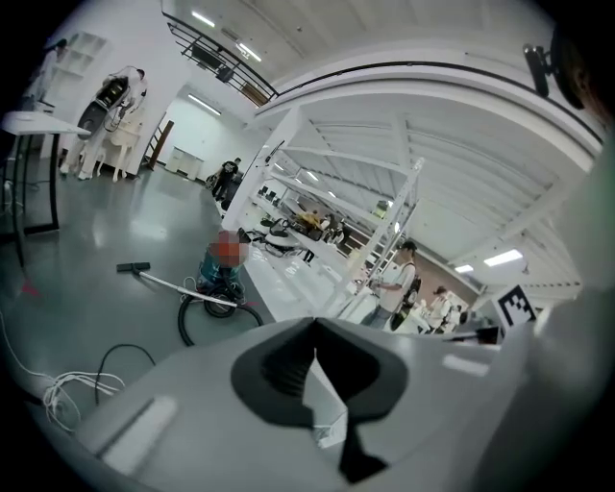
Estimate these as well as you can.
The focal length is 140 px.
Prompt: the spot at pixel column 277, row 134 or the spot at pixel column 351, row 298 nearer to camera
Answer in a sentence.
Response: Pretty sure it's the spot at pixel column 351, row 298.

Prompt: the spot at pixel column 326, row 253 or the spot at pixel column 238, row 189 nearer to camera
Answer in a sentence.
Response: Pretty sure it's the spot at pixel column 326, row 253.

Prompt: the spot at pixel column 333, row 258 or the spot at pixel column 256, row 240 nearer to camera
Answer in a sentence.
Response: Pretty sure it's the spot at pixel column 333, row 258.

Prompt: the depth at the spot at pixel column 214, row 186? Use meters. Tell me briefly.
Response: Maybe 3.53 meters.

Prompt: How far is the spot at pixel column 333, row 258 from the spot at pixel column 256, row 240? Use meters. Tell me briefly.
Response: 0.97 meters

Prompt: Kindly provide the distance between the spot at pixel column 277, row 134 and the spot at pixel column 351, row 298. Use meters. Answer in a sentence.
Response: I get 2.58 meters.

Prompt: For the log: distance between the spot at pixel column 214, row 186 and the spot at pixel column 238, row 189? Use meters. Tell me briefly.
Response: Somewhere around 2.21 meters.

